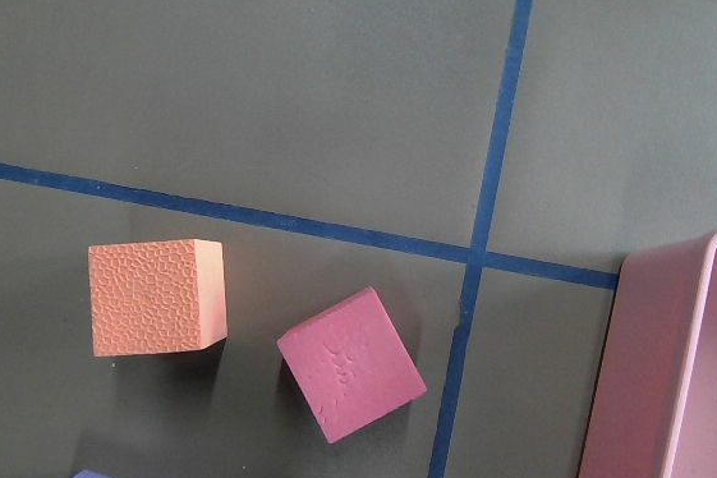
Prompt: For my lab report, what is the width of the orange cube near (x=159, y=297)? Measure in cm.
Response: roughly 7.8 centimeters

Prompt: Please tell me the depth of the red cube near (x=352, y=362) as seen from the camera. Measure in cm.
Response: roughly 31.5 centimeters

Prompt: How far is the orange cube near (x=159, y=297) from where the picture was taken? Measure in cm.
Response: roughly 31.8 centimeters

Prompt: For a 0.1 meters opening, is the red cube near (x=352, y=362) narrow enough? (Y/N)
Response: Y

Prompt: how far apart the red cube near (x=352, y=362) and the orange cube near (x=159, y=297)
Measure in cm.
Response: roughly 10.9 centimeters

